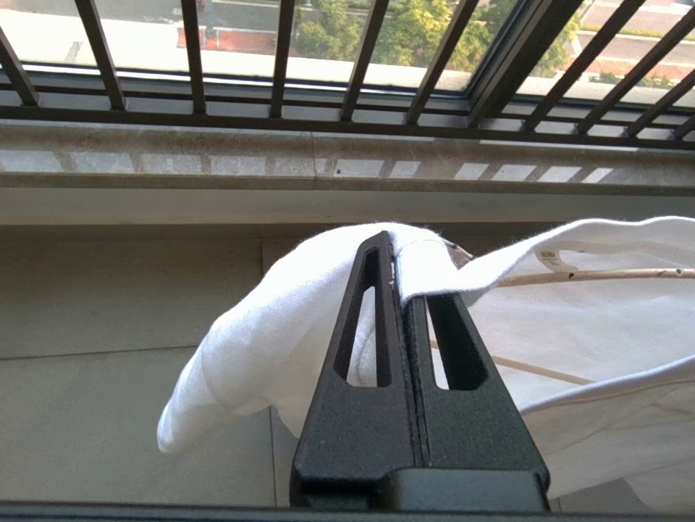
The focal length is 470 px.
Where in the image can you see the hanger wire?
(649, 275)

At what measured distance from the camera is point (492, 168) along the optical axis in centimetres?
100.3

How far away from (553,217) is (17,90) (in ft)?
3.87

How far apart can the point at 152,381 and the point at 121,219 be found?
0.35m

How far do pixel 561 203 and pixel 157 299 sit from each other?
0.98m

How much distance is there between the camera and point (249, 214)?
3.420 ft

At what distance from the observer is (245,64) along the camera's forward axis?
87.0 cm

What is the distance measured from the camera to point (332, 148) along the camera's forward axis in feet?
3.13

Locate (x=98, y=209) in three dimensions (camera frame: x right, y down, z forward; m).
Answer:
(-0.509, -0.104, 0.962)

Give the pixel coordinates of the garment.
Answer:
(251,341)

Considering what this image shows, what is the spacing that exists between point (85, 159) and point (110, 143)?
0.172 feet

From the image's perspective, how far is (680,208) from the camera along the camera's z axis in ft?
3.96

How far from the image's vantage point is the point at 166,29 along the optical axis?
2.614ft

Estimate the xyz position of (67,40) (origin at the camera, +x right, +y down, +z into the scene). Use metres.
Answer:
(-0.476, -0.374, 0.802)

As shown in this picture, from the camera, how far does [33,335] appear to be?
38.73 inches

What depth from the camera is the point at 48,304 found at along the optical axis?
3.338 ft
